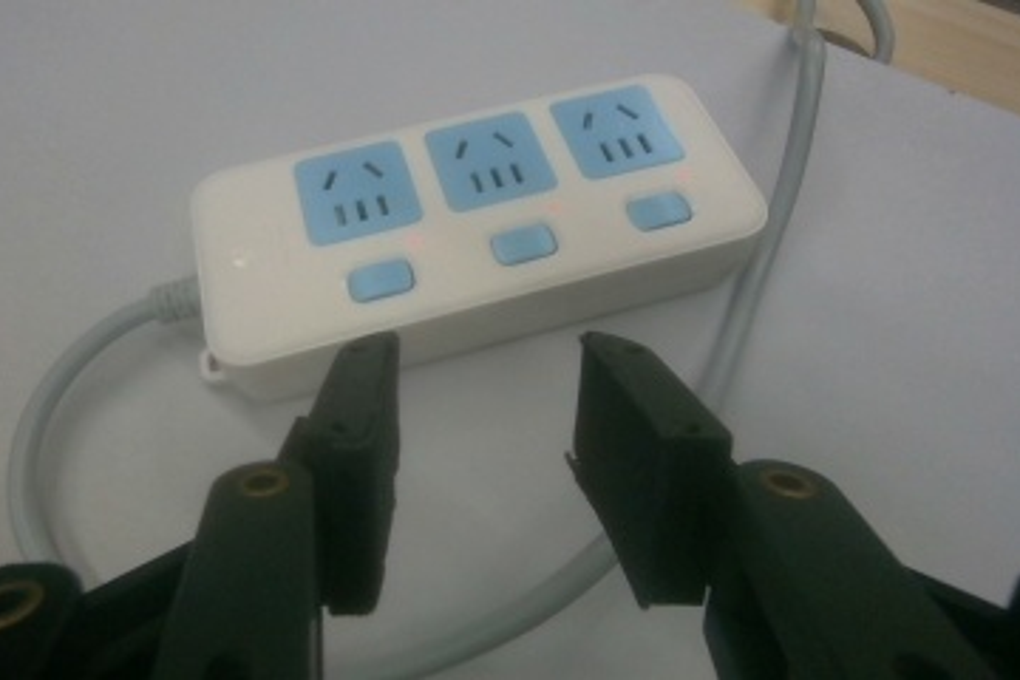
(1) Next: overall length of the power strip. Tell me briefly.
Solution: Maybe 16.4 cm.
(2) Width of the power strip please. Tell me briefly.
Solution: 7.3 cm or so.
